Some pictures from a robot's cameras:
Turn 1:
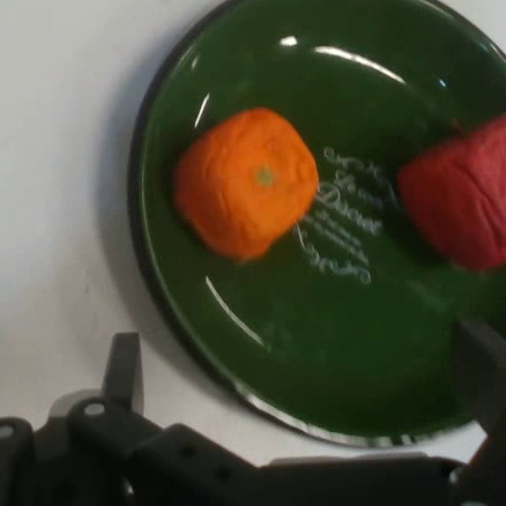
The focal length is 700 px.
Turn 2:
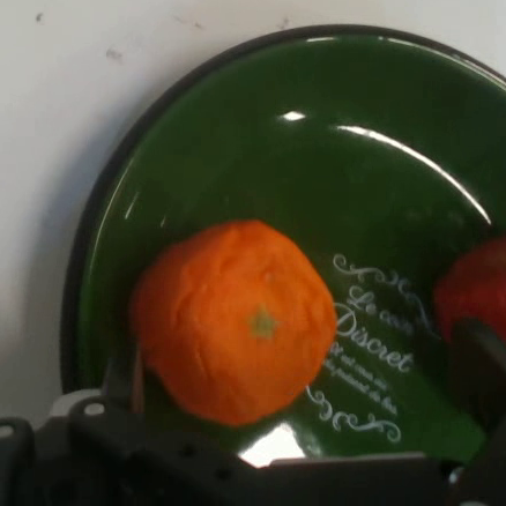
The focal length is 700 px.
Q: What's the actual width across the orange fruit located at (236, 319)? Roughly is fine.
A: 6cm
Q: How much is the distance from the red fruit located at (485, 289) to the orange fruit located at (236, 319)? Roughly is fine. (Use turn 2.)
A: 9cm
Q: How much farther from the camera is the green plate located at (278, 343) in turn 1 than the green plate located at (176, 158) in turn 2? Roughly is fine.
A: 9cm
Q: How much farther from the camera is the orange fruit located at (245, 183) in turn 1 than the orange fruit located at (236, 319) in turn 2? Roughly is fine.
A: 9cm
